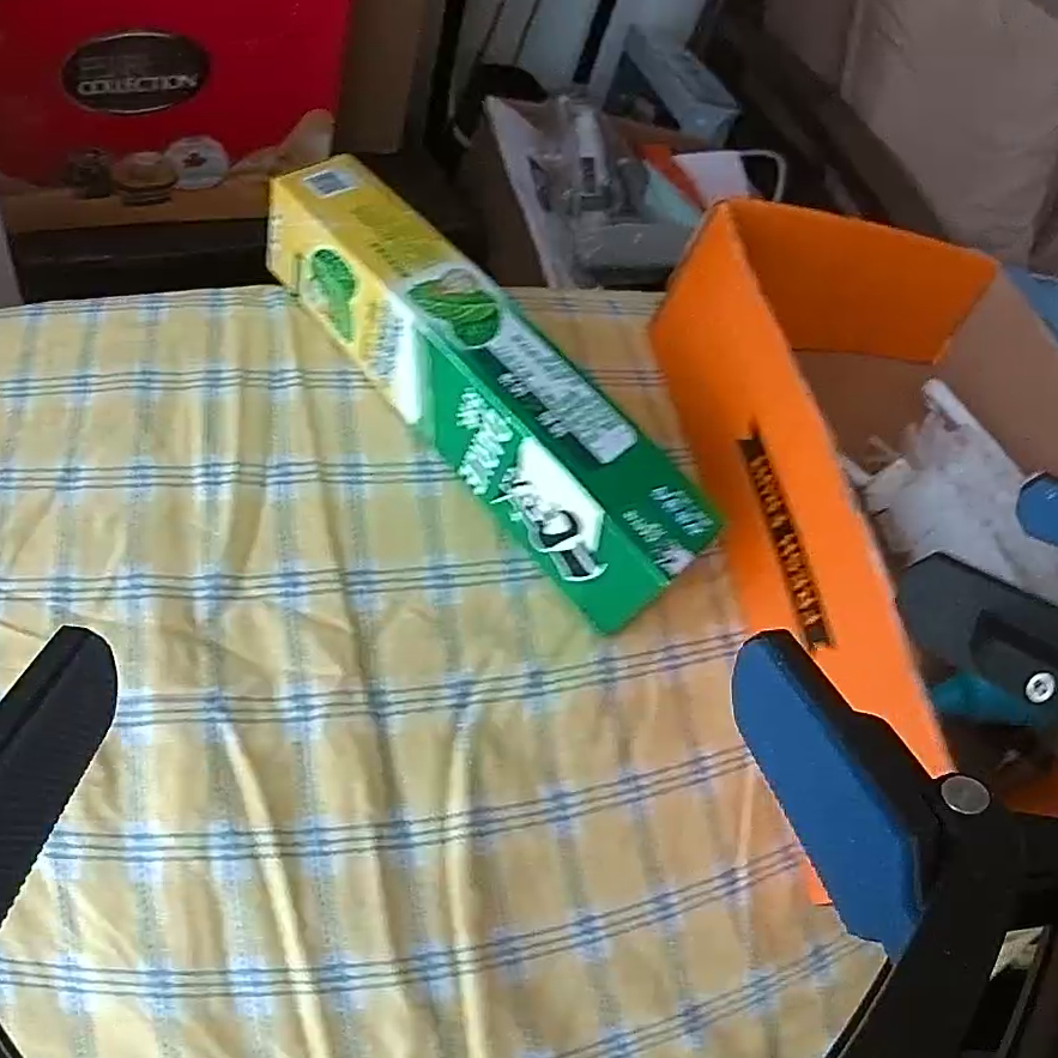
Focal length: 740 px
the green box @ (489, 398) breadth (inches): 2.5
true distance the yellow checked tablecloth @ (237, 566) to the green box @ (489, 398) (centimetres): 11.1
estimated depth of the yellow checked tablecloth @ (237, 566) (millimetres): 266
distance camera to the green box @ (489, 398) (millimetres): 264
